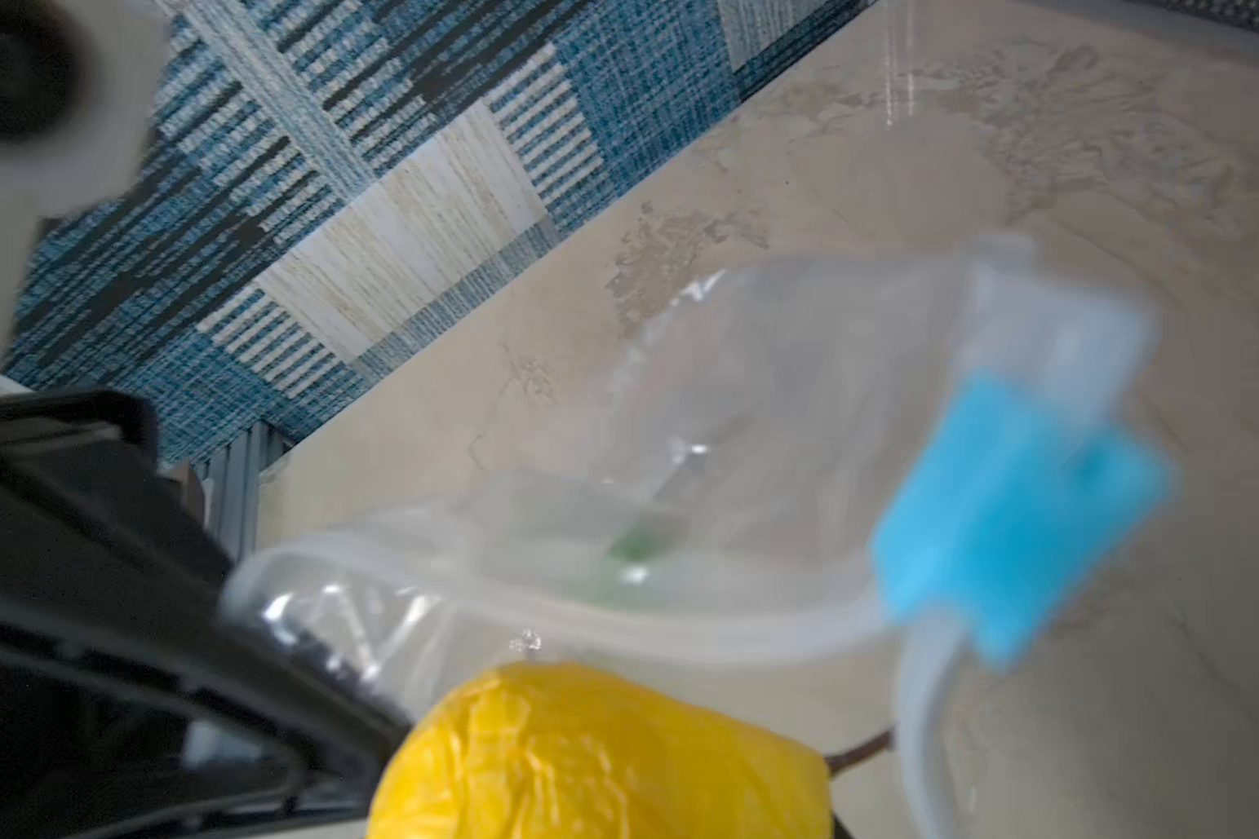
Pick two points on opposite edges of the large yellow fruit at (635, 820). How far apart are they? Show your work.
Physical span ≈ 5.7 cm
Endpoints: (369, 820), (831, 820)
Apparent span = 831 - 369 = 462 px
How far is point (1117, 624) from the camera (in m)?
0.206
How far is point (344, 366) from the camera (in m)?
0.573
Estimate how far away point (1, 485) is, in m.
0.089
